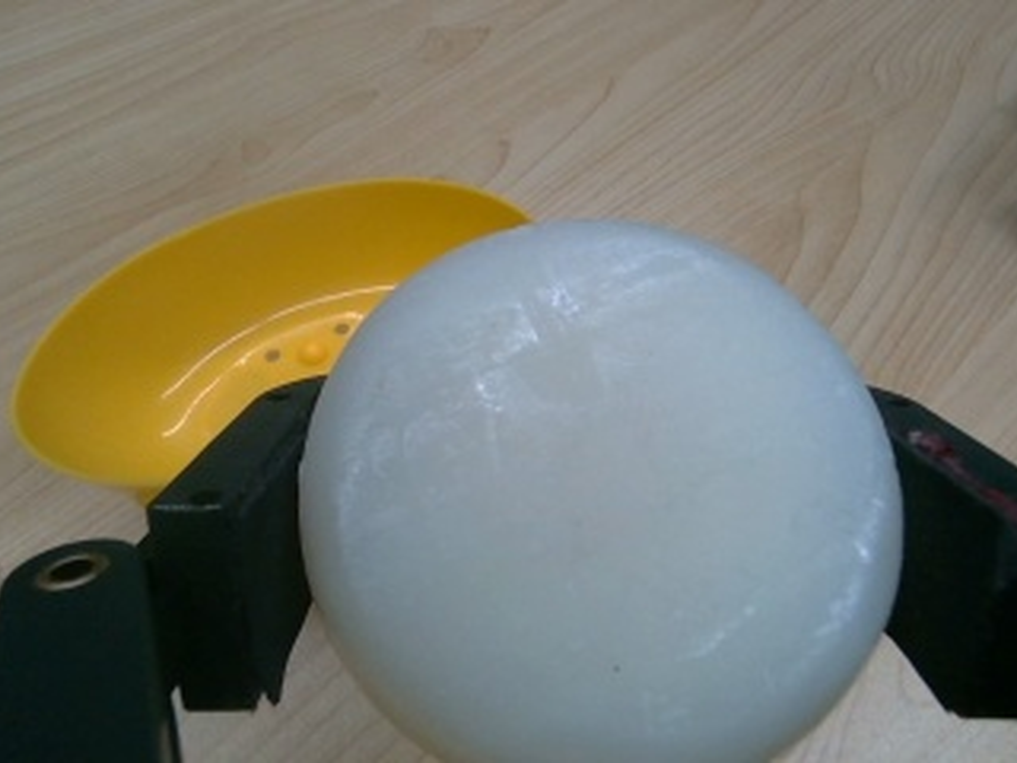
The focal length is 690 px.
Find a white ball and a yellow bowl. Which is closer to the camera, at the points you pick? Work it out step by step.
White ball: pixel (605, 500), depth ≈ 6.6 cm
Yellow bowl: pixel (220, 319), depth ≈ 18.4 cm
Compare the depths: 6.6 < 18.4
Answer: white ball
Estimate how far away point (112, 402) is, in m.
0.167
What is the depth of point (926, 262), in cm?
25.7
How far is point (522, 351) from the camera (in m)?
0.072
